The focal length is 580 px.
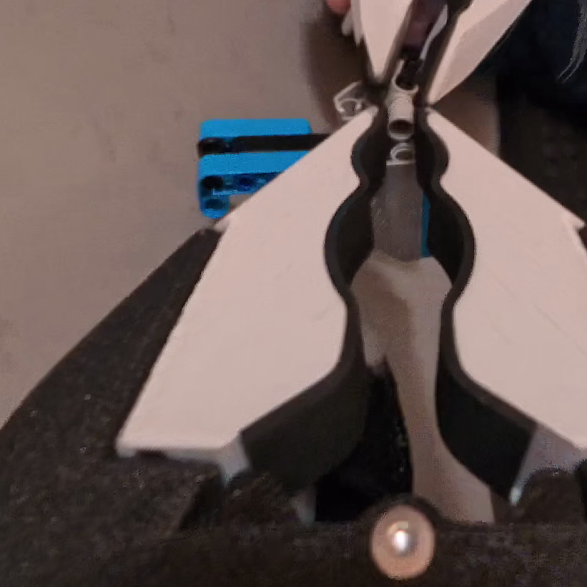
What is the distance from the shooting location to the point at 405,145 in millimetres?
137

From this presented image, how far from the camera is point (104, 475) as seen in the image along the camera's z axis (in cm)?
7.1

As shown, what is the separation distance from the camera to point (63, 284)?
0.534 ft

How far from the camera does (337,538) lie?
0.058m

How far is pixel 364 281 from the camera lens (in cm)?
21.9

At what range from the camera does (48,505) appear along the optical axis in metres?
0.070

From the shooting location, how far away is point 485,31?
151 millimetres

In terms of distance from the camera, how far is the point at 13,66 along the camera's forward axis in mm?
178

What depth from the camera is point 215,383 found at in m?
0.077
